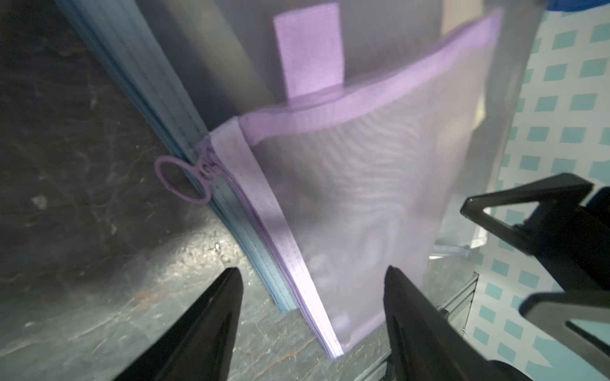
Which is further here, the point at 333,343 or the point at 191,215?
the point at 333,343

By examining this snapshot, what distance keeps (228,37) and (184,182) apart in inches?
2.56

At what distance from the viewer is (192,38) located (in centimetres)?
8.9

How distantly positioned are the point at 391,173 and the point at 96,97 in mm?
129

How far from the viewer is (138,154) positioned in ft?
0.291

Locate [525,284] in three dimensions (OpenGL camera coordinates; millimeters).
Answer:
(495, -213, -483)

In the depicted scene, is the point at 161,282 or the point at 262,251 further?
the point at 262,251

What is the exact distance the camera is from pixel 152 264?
0.330 feet

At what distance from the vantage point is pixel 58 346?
87mm

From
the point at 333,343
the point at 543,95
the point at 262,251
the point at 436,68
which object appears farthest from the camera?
the point at 543,95

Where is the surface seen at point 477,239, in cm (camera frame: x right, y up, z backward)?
(18.6, -5.6, -23.2)

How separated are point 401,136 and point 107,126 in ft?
0.404

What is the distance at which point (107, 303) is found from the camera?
9.3 centimetres

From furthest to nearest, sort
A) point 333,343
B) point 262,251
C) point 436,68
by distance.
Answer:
point 333,343 → point 262,251 → point 436,68

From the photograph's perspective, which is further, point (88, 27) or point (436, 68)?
point (436, 68)

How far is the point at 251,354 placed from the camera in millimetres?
149

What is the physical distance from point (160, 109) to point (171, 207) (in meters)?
0.041

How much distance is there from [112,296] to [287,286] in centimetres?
9.2

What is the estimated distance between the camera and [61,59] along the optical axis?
0.234 ft

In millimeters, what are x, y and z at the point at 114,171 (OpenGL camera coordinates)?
(-78, 5, -85)

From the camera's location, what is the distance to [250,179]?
0.309 ft

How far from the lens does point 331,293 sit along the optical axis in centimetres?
15.6

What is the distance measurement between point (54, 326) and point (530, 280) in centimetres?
73.3
